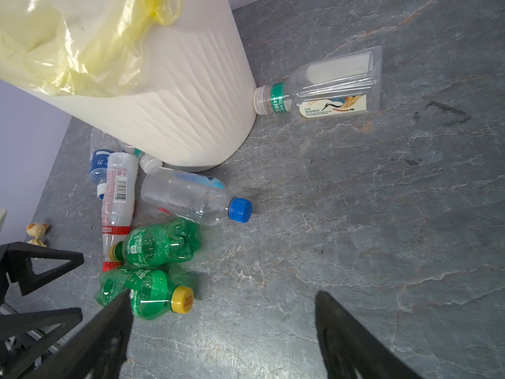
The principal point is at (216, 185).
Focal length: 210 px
How far and in which direction is the blue-capped bottle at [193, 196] from the gripper's fingertips? Give it as x, y, z in cm using camera axes x right, y forward, z up.
Answer:
(-3.9, 19.6, 3.2)
